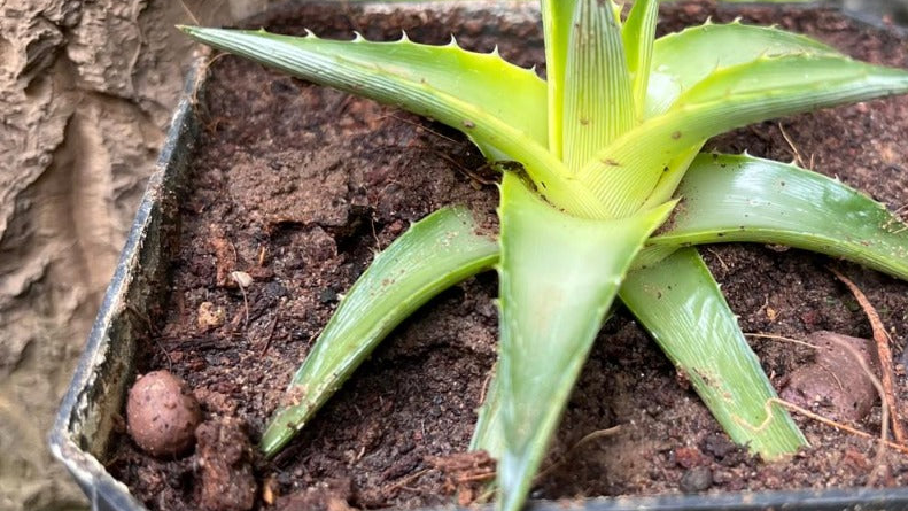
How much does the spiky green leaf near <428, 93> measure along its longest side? 0.055 metres
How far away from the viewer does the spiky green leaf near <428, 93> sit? 0.170 metres
